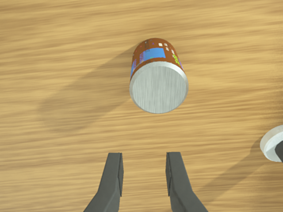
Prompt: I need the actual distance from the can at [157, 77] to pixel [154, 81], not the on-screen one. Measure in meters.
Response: 0.006m.

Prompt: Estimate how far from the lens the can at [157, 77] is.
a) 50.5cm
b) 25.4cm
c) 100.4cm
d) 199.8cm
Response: b

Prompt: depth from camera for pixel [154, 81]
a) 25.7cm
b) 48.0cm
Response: a

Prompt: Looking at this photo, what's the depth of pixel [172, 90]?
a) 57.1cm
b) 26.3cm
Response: b

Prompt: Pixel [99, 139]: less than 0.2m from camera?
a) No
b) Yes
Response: a

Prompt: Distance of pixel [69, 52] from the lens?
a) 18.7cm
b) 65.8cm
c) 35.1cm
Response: c

